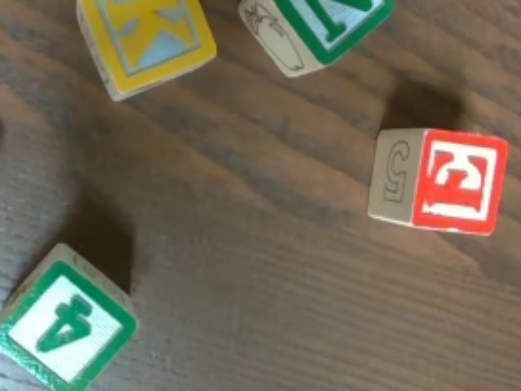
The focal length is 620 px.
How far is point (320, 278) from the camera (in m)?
0.22
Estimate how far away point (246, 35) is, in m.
0.20
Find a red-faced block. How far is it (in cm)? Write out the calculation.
Pixel: (439, 167)
Opposite edges: (374, 170), (500, 188)
Size in pixels = sqrt((500 - 374)**2 + (188 - 170)**2) = 127 px
True size ~ 3.9 cm
Distance = focal length * true size / size in pixels = 620 * 3.9 / 127 = 19.0 cm
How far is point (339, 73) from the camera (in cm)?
21.0
